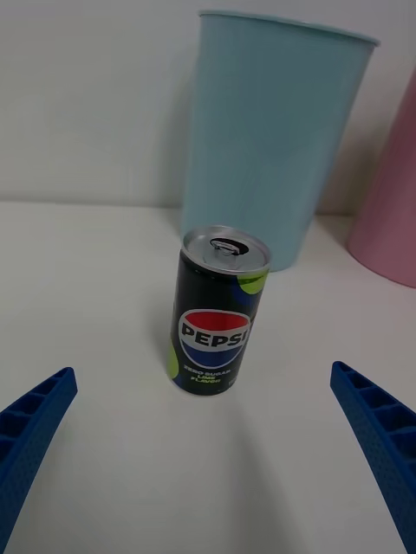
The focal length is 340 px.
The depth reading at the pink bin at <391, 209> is fifteen inches.
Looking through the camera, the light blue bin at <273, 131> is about twelve inches away.
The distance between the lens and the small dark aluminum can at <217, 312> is seven inches.
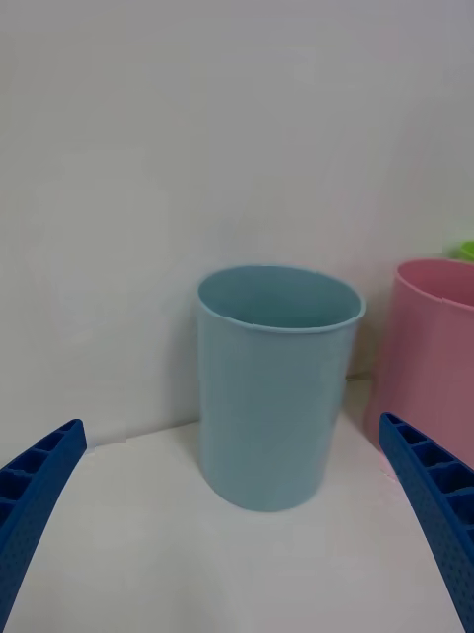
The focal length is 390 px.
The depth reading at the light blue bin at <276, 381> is thirteen inches.
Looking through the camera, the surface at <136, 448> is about nineteen inches away.
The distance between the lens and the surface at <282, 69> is fifteen inches.
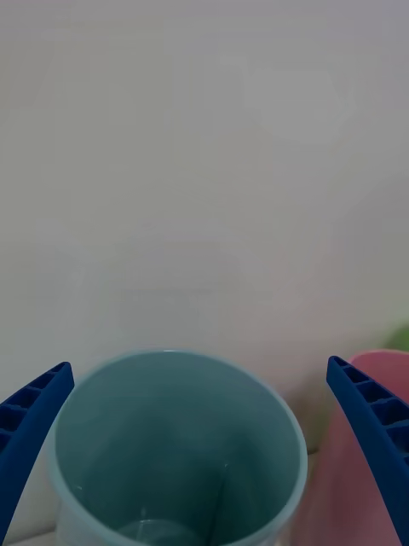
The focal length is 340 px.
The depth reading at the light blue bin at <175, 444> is thirteen inches.
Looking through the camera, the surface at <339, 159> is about twelve inches away.
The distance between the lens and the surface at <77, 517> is six inches.
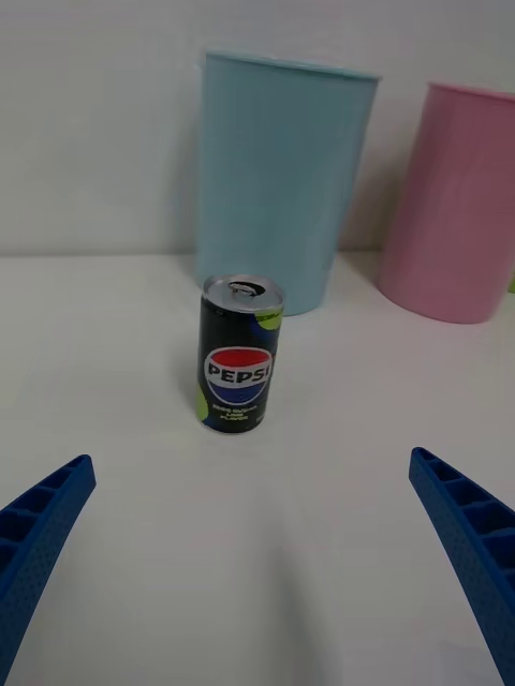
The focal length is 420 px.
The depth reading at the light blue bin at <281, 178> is fourteen inches.
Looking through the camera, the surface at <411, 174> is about eighteen inches away.
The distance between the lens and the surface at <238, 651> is seven inches.
